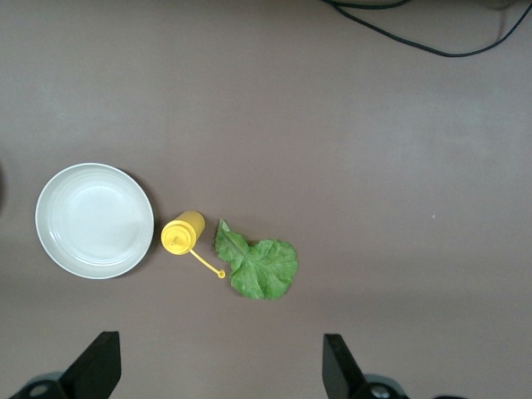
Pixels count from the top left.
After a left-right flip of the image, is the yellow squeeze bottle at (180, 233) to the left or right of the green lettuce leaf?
Right.

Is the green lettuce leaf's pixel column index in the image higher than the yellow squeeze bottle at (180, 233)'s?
Yes.

